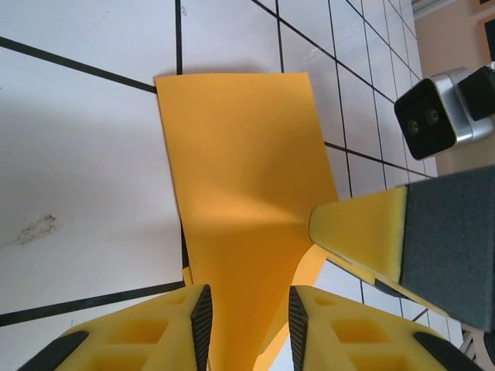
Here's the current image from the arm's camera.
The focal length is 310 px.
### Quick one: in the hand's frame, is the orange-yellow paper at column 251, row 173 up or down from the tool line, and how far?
up 0.2 cm

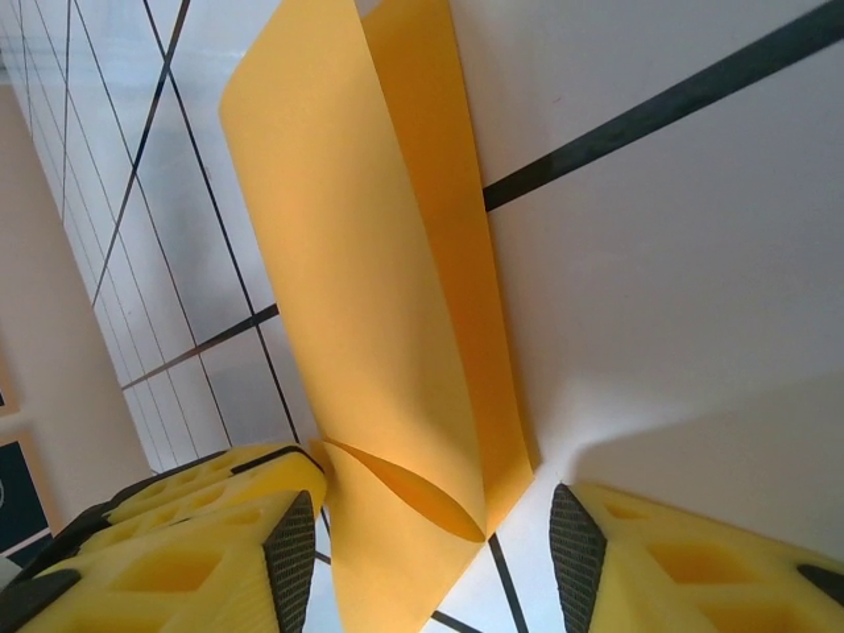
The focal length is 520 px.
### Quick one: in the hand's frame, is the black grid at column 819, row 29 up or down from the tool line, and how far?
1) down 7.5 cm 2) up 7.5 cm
2)

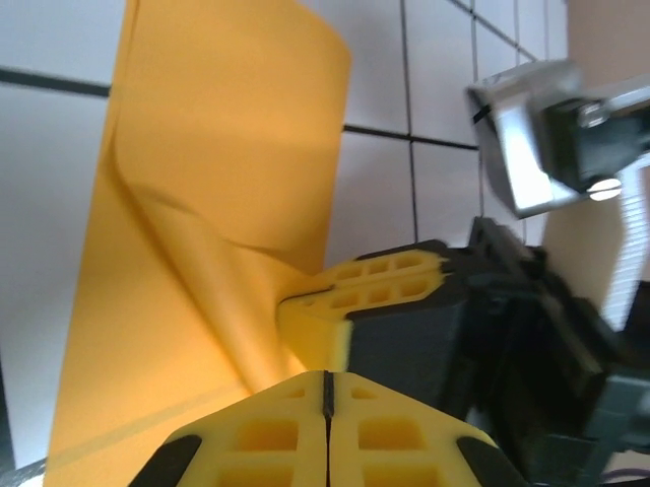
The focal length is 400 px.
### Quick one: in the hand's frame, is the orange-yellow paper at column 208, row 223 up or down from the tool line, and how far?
up 1.7 cm

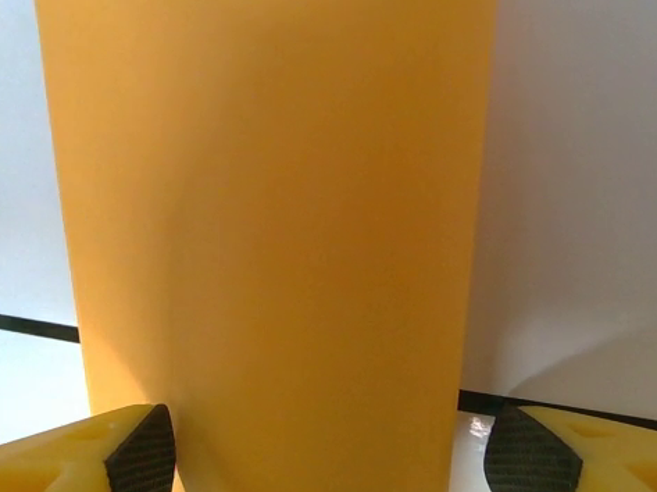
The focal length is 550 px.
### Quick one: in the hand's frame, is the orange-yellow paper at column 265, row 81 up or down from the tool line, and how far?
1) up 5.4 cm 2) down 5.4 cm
1)

